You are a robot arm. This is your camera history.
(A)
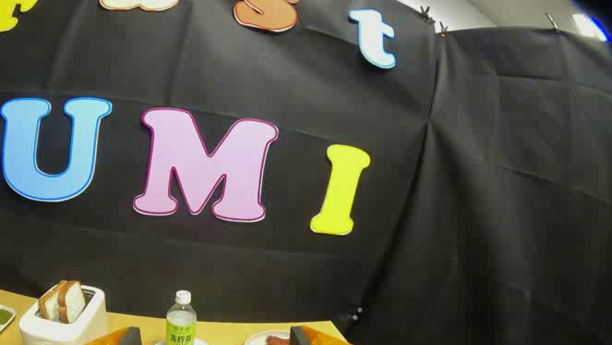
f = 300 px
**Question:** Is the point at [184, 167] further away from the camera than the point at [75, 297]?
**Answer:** yep

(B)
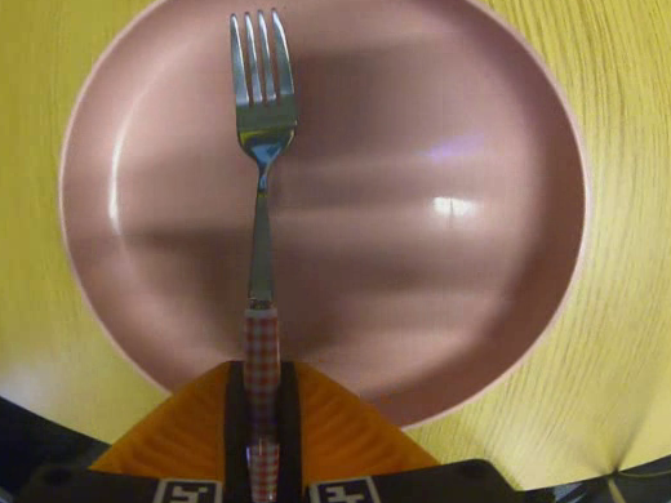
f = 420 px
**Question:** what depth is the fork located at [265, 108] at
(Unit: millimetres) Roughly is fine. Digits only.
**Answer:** 145

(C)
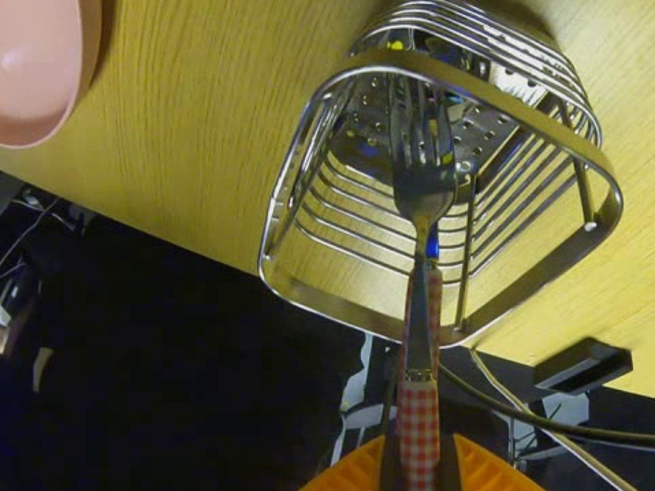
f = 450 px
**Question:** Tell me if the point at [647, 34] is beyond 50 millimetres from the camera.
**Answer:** yep

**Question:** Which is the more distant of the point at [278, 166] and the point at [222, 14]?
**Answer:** point at [278, 166]

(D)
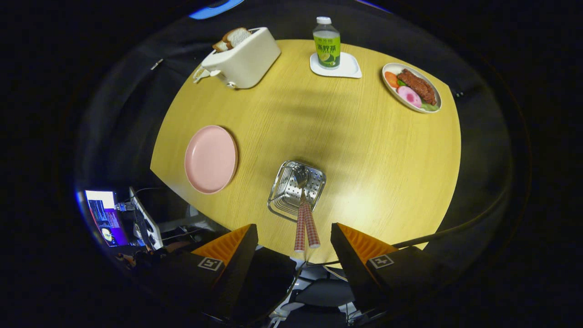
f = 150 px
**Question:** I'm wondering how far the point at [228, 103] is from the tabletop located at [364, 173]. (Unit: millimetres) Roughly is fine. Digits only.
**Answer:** 444

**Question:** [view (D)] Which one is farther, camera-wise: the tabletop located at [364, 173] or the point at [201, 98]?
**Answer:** point at [201, 98]

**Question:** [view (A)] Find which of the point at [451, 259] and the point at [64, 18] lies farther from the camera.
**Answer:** point at [451, 259]

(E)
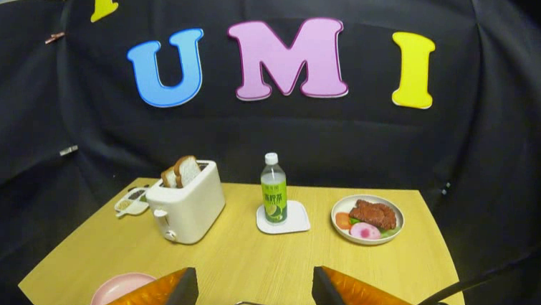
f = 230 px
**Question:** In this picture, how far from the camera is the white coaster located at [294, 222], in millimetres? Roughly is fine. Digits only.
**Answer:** 598

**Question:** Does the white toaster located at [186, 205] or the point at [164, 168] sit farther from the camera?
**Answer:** point at [164, 168]

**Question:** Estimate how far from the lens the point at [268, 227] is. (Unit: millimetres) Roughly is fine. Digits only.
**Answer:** 586

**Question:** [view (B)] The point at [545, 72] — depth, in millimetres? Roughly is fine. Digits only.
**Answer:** 120

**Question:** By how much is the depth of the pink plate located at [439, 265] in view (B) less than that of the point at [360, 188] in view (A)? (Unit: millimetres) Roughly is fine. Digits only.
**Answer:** 734

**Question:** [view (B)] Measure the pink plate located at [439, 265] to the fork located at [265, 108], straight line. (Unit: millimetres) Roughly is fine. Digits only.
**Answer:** 95

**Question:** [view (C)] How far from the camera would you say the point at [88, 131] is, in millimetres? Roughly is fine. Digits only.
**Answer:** 263

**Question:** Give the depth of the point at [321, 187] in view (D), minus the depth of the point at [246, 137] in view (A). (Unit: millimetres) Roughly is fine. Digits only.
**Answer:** -424

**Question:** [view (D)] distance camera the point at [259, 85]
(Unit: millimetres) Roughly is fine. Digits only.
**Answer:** 369

